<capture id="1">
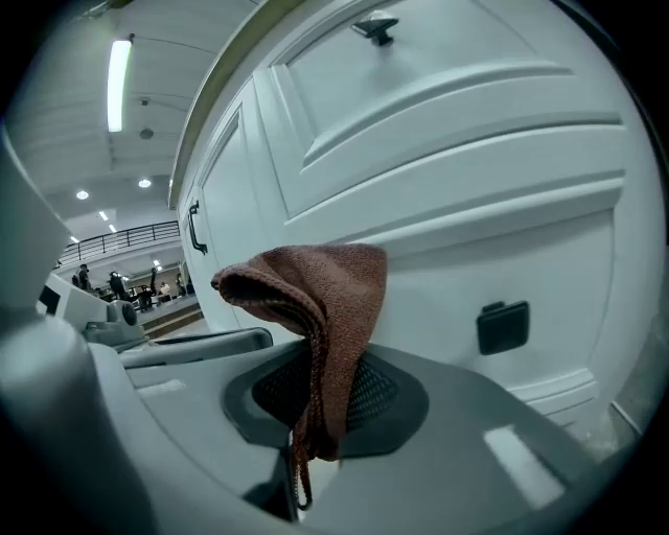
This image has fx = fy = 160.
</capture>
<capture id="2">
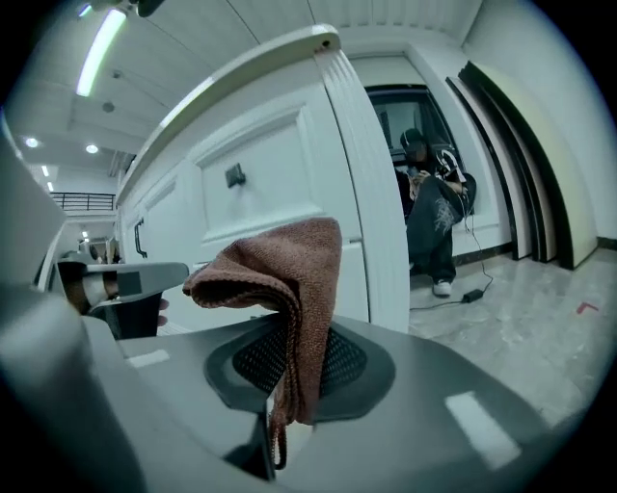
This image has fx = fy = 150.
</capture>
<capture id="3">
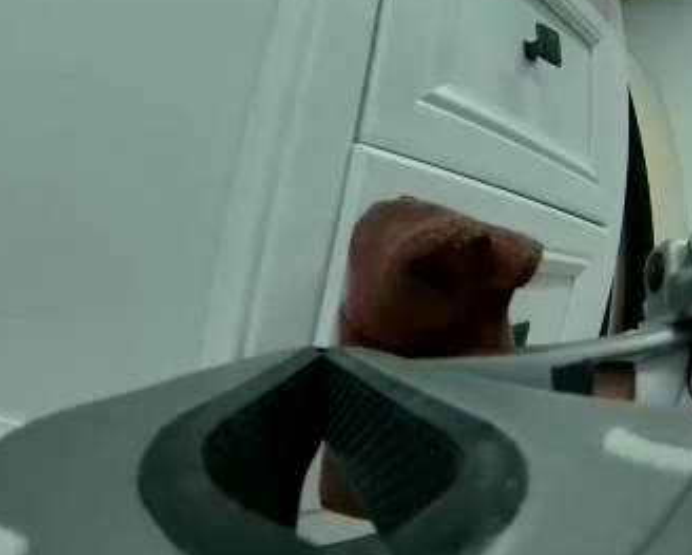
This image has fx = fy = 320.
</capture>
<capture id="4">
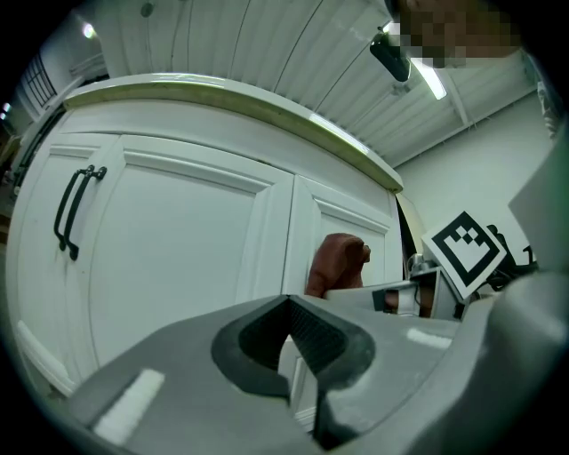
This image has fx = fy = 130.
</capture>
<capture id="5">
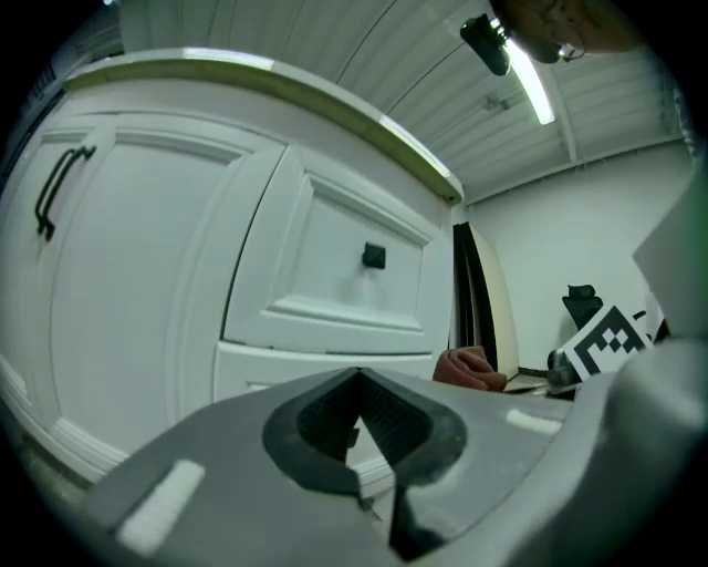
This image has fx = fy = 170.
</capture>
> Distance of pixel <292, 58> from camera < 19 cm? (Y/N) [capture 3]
Y
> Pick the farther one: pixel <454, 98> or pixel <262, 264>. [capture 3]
I'd go with pixel <454, 98>.
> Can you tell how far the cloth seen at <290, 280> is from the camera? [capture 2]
It's 8.2 cm away.
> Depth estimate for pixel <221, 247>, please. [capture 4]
Depth: 14.4 cm.
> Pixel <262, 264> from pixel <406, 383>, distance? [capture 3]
Estimated: 8.0 cm.
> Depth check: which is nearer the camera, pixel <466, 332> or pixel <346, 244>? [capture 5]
The nearer one is pixel <346, 244>.
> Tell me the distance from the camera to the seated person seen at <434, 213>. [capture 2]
It's roughly 58.9 cm from the lens.
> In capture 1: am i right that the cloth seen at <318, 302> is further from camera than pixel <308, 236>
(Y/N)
N
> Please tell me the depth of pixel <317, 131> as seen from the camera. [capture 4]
Roughly 21.7 cm from the viewpoint.
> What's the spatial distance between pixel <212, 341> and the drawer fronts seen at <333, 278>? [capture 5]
It's about 13.7 cm.
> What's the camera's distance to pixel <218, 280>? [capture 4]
Pixel <218, 280> sits about 13.4 cm away.
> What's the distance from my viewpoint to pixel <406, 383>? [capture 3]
Maybe 9.3 cm.
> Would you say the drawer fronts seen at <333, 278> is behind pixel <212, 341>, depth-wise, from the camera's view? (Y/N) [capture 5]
Y
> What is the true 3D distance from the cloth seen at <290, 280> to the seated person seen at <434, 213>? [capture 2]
Estimated: 83.7 cm.
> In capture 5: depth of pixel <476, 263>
Depth: 152.8 cm.
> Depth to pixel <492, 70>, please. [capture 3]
Depth: 17.8 cm.
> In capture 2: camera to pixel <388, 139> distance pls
About 122.1 cm.
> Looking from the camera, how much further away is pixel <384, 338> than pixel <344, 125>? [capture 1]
by 2.4 cm
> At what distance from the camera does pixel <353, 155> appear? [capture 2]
About 15.3 cm.
